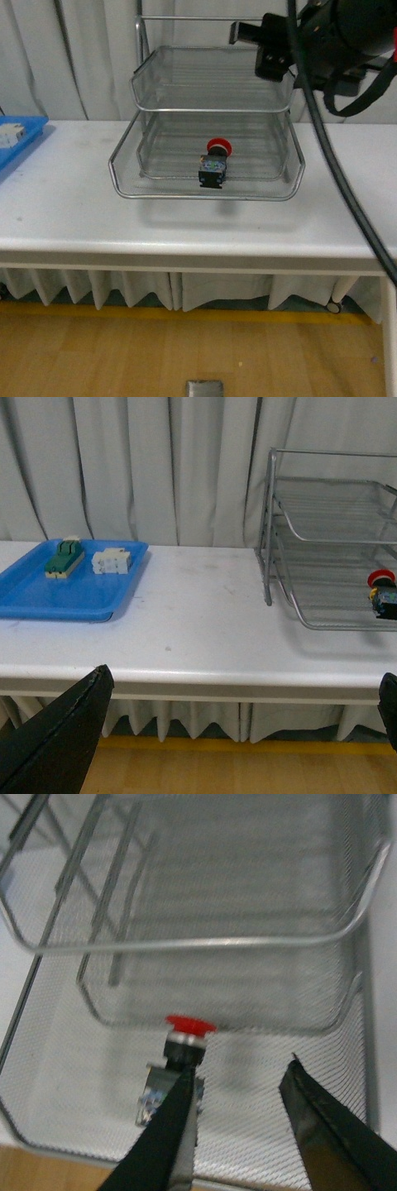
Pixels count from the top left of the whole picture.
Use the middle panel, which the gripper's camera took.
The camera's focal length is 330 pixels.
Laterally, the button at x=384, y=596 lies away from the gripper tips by 22 centimeters right.
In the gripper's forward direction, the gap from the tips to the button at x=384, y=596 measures 30 centimeters.
